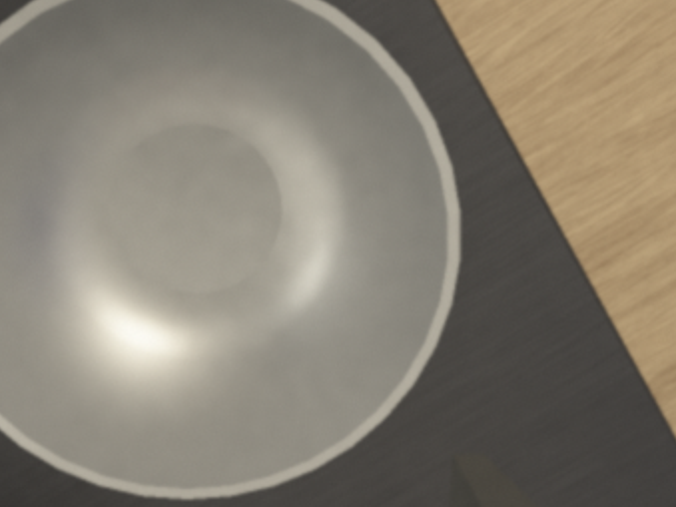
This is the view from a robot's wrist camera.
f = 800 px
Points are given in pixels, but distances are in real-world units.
The estimated distance from the spot at (270,288) to the spot at (521,76) is 87 cm.
A straight line from the bowl seen at (182,230) to the spot at (58,438) would be 7 cm long.
The distance from the camera to the spot at (38,228) comes out to 23 cm.
Of the bowl seen at (182,230) and the spot at (593,228), the one in front from the camera's view is the bowl seen at (182,230).
The distance between the lens and the spot at (58,438) is 21 cm.
The real-world distance between the spot at (266,220) and the spot at (38,228) is approximately 7 cm.
The depth at the spot at (30,326) is 22 cm.
